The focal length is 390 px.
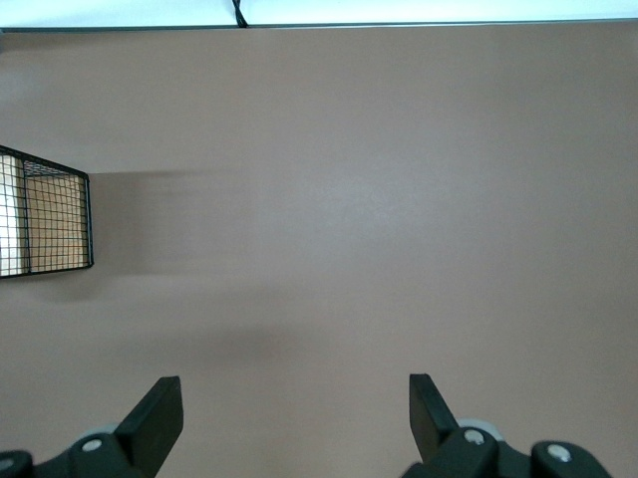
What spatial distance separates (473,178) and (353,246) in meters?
0.235

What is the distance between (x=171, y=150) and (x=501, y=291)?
0.609 m

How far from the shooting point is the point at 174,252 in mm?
646

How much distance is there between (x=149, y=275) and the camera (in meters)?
0.645

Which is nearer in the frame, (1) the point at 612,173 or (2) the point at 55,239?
(2) the point at 55,239

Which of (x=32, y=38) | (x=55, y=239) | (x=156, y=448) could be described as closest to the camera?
(x=156, y=448)

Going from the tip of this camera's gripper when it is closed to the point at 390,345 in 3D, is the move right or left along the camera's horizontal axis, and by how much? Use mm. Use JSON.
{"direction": "right", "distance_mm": 128}

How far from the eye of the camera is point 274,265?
65.1 centimetres

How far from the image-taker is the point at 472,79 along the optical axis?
0.654 meters

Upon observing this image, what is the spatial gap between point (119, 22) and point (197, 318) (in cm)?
50.9

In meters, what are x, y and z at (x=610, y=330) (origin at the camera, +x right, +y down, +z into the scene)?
(0.504, 0.156, 0.666)

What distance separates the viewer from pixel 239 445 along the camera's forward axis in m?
0.653

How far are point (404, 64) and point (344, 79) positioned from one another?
0.105 m

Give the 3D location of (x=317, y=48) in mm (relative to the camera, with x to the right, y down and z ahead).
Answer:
(-7, -324, 647)

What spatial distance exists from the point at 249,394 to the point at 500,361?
43.5 cm

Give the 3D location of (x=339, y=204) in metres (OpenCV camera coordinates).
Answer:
(0.030, -0.061, 0.652)

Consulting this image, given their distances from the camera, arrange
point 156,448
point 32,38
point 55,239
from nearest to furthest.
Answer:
point 156,448 → point 55,239 → point 32,38

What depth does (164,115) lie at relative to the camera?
0.642m

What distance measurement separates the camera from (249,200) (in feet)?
2.125

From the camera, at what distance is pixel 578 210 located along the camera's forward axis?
66.2cm

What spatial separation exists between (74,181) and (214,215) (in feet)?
0.737

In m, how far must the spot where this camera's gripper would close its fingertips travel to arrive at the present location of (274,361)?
0.515

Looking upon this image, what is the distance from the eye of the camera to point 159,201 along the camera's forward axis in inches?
25.34

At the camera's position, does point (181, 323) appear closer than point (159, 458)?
No

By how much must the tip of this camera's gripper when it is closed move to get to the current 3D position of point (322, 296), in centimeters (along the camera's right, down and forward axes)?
(1.2, 3.4, 48.9)

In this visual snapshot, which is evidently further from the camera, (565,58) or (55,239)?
(565,58)

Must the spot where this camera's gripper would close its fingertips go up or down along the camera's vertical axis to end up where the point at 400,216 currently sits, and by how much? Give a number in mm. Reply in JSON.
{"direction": "up", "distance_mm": 100}
